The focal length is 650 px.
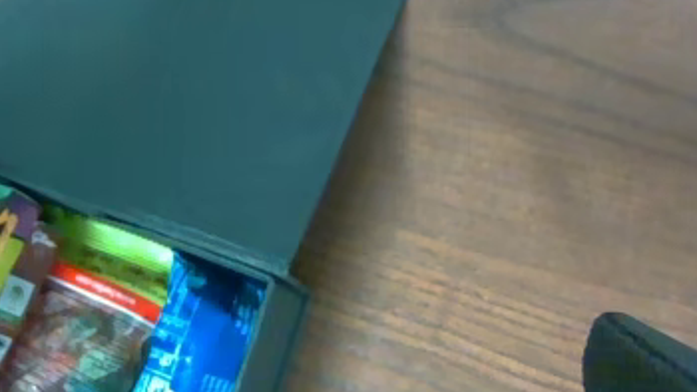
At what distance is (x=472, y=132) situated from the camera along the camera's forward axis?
0.318 m

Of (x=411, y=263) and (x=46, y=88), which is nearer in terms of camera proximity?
(x=46, y=88)

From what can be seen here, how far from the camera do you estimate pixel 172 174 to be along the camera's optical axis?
0.822 feet

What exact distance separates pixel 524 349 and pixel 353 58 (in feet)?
0.483

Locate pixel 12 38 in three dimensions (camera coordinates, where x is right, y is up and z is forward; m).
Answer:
(-0.161, 0.075, 0.287)

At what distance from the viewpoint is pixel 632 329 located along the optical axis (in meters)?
0.091

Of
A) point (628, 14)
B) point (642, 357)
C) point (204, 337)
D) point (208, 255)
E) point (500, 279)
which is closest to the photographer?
point (642, 357)

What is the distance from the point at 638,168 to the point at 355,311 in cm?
14.3

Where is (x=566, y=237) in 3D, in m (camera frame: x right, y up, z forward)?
(0.095, -0.017, 0.305)

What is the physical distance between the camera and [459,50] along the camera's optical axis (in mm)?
327

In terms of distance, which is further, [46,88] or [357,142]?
[357,142]

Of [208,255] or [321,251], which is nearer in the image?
[208,255]

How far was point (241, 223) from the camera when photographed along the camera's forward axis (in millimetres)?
240

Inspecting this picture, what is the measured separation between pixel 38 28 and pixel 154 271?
131 millimetres

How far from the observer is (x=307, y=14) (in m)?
0.316

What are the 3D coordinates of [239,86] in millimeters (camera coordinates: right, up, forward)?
(-49, 49, 282)

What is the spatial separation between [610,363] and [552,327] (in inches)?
8.41

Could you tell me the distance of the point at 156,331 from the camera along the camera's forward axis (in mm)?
271

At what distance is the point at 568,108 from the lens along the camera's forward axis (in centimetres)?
31.7

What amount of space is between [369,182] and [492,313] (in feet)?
0.261

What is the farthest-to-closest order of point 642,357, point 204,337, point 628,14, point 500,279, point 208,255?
point 628,14
point 500,279
point 204,337
point 208,255
point 642,357

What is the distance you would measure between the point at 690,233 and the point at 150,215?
0.229 m

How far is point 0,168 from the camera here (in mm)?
246
